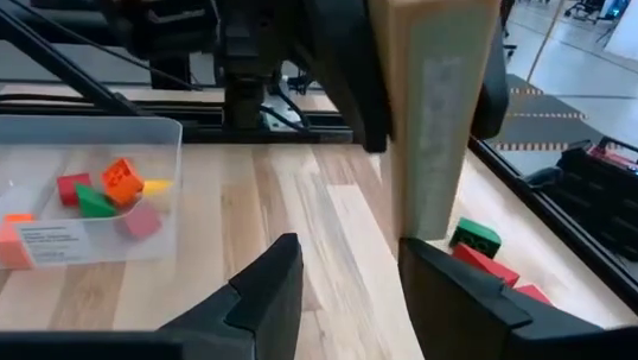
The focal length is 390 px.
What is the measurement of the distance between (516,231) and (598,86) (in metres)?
4.427

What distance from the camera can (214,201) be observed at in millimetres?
449

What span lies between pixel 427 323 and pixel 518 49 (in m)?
5.383

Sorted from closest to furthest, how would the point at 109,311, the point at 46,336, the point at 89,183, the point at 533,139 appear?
the point at 46,336 → the point at 109,311 → the point at 89,183 → the point at 533,139

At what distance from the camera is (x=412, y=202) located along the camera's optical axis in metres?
0.094

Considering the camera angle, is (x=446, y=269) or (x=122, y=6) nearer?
(x=446, y=269)

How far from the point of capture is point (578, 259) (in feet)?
1.464

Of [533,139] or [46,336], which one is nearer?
[46,336]

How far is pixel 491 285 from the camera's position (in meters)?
0.073

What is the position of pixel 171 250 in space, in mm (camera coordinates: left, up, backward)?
(144, -68, -375)

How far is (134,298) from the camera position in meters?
0.327

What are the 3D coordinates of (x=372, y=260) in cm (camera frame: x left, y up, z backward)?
(-5.6, -8.4, -40.3)

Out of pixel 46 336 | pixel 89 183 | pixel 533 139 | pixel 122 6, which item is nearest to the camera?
pixel 46 336

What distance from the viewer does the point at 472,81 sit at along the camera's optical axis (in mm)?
70

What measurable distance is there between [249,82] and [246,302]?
506 millimetres

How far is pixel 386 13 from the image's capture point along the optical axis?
0.065 m

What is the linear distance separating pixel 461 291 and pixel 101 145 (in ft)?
1.781

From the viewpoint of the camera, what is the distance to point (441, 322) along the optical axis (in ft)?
0.261

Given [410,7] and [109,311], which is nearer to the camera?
[410,7]

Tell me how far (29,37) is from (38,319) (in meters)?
0.314

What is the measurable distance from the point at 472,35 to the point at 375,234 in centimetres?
38.6

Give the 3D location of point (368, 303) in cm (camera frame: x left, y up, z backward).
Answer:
(-4.6, -11.4, -35.6)

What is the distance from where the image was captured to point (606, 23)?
487.1 cm
